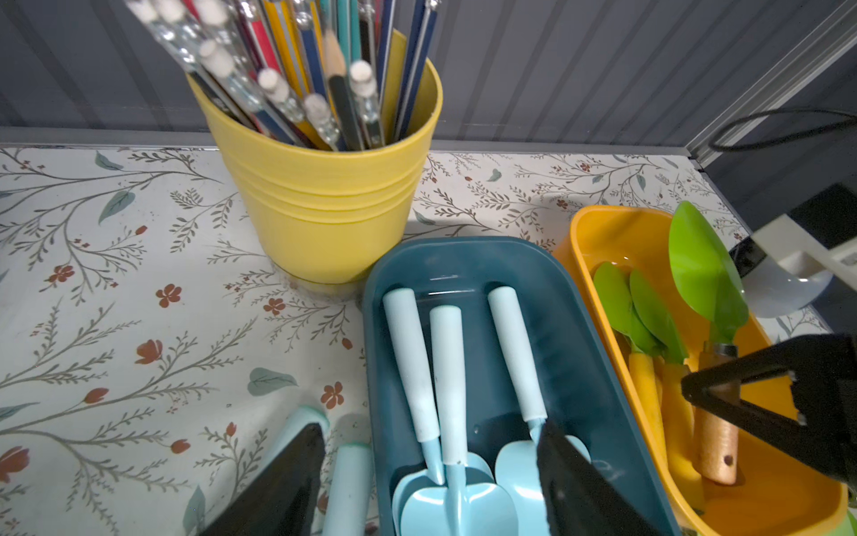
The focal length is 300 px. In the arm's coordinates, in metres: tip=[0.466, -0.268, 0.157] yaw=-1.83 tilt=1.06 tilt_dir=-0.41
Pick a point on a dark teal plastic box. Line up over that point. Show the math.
Dark teal plastic box: pixel (463, 250)
Spot straight below the gripper: (377, 457)
Error right in the picture ~ 0.049 m
Error up in the picture ~ 0.132 m
Picture right, in the arm's axes = (cos(yaw), sin(yaw)) = (cos(-1.83), sin(-1.83)) = (-0.256, -0.967)
Picture up, in the arm's axes = (-sin(yaw), cos(yaw)) = (0.967, -0.256)
Move = error right * picture right + error up * picture up = 0.049 * (-0.256, -0.967) + 0.132 * (0.967, -0.256) = (0.115, -0.081) m
New position = tip + move = (0.466, -0.268) + (0.115, -0.081) = (0.581, -0.349) m
Length of the move = sqrt(0.115**2 + (-0.081)**2) = 0.141 m
Already lined up (within 0.02 m)? 0.141 >= 0.02, so no
